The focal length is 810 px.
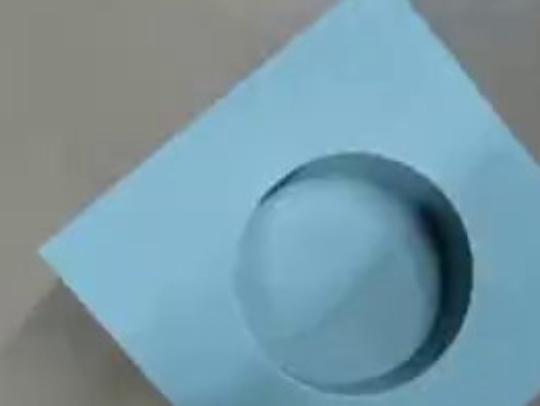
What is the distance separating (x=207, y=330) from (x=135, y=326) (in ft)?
0.05

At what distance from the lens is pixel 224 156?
160 millimetres

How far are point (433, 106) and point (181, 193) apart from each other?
0.06 m

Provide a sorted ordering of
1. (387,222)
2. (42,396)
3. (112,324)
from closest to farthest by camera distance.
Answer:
(112,324) < (387,222) < (42,396)

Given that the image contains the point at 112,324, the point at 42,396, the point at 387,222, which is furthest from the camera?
the point at 42,396

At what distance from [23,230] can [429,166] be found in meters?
0.13

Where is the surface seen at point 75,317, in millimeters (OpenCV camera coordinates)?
(-57, 34, 237)

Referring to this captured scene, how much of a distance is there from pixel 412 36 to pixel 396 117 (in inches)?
0.67

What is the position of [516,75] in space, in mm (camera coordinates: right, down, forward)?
(78, -40, 253)

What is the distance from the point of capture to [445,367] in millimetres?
163

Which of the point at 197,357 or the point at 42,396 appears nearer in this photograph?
the point at 197,357

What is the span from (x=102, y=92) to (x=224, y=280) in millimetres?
102

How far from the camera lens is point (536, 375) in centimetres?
16.5

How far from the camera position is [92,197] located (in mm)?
239

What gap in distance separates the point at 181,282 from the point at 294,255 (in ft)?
0.09

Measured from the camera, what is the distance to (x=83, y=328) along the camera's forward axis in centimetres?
23.7

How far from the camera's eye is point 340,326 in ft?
0.57

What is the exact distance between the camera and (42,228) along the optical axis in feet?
0.78

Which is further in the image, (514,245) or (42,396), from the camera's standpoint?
(42,396)

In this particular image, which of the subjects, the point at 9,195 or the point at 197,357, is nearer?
the point at 197,357

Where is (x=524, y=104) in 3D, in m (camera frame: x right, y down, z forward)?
(0.081, -0.031, 0.253)

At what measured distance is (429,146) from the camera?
16.5cm

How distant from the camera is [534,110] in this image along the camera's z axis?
0.830ft
